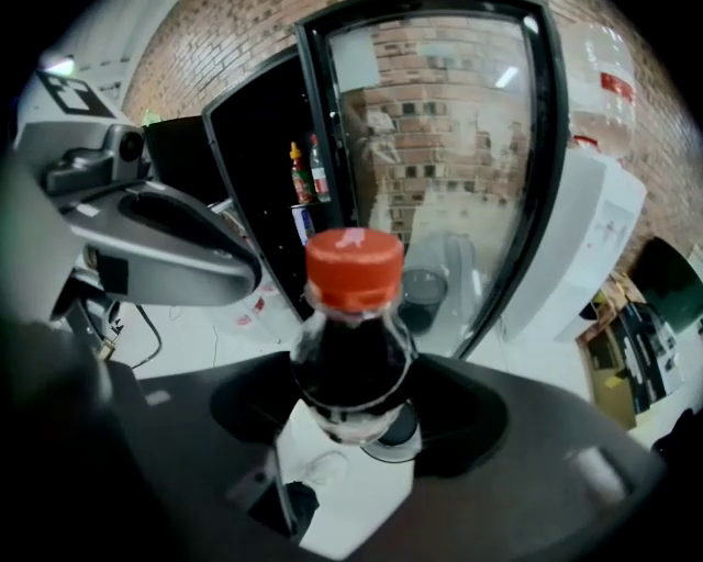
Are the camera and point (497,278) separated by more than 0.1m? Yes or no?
yes
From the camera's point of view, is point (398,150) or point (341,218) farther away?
point (398,150)
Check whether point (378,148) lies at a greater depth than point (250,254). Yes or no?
yes
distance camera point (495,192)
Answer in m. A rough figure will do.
around 0.51m
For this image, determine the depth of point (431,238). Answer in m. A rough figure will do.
around 0.73m
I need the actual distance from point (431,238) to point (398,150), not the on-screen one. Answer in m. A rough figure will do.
around 0.41m
